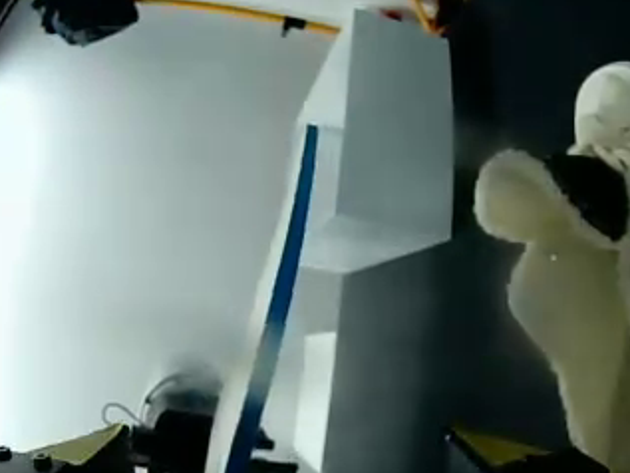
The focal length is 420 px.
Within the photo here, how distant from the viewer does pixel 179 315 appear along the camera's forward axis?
156.5 cm

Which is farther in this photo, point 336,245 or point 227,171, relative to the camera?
point 227,171

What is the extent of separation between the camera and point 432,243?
0.494m

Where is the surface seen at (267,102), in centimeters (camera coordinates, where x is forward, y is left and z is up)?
(184.8, 21.0, 61.5)

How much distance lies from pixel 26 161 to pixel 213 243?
956 millimetres

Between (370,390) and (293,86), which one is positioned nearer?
(370,390)

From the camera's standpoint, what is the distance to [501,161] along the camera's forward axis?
17.1 cm

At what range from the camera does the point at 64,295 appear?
147.2 cm

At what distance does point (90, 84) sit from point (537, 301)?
2034 mm

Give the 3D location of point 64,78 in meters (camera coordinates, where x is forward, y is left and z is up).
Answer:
(1.663, 1.173, 0.798)

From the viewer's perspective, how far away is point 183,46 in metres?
1.827

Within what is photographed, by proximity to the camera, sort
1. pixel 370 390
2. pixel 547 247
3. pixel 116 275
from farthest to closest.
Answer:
pixel 116 275, pixel 370 390, pixel 547 247

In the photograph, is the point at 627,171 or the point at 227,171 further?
the point at 227,171

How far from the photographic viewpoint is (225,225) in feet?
5.521

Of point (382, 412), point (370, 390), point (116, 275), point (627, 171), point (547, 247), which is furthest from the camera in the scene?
point (116, 275)

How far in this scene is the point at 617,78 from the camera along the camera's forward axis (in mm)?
182

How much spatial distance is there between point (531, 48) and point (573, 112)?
102 mm

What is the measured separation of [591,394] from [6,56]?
2479mm

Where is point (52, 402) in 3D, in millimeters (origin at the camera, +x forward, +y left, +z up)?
(1362, 1059, -645)

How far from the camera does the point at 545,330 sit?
0.625 ft

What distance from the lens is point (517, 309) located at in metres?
0.193

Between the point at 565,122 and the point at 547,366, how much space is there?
0.650 ft

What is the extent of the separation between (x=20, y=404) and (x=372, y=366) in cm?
155.5
